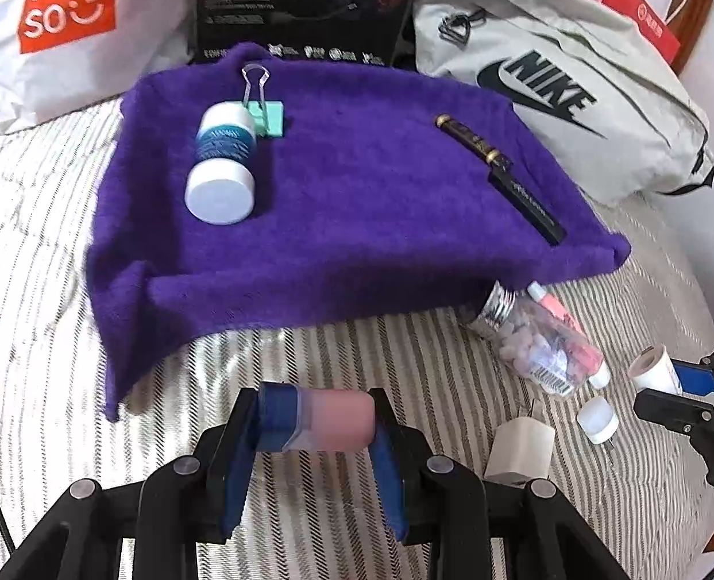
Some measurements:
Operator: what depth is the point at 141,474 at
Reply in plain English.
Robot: The camera is separated from the point at 141,474 by 115 millimeters.
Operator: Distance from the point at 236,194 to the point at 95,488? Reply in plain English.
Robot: The point at 95,488 and the point at 236,194 sit about 148 millimeters from each other.
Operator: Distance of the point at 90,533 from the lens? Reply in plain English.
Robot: The image puts the point at 90,533 at a depth of 43 millimeters.
